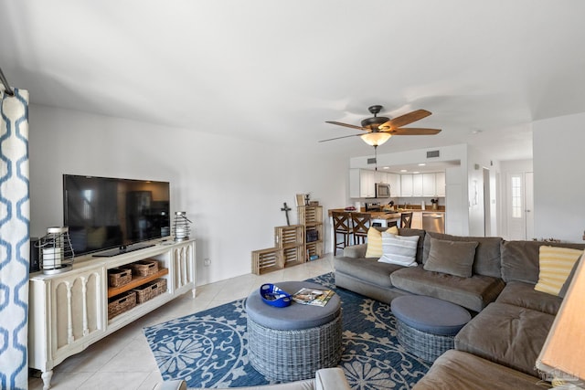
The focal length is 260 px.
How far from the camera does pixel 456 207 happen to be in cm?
526

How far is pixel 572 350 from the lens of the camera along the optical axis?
0.51m

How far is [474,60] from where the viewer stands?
1915mm

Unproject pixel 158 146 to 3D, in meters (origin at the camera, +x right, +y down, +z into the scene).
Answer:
(-1.81, -0.66, 3.51)

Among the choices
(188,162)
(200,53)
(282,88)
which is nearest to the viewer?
(200,53)

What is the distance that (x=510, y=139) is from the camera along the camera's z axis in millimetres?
4559

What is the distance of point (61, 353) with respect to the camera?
6.34ft

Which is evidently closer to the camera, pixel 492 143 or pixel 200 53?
pixel 200 53

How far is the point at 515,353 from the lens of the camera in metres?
1.45

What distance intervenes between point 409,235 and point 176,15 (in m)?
3.36

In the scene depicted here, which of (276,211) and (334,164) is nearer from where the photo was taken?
(276,211)

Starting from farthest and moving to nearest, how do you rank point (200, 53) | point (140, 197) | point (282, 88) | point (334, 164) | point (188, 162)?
point (334, 164) > point (188, 162) > point (140, 197) > point (282, 88) > point (200, 53)

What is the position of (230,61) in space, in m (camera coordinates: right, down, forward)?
(-0.45, -0.98, 1.91)

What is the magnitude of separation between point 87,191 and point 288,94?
2.07 meters

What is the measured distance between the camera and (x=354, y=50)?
1.78 metres

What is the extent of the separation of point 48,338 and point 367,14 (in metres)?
2.98

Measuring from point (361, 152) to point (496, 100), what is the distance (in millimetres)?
3148

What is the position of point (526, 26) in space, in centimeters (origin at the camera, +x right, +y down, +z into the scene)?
(139, -100, 154)

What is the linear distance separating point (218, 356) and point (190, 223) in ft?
6.79

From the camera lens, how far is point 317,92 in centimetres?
249

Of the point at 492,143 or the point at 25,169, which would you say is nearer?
the point at 25,169

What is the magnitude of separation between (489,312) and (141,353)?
2811mm

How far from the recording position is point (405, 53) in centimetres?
181
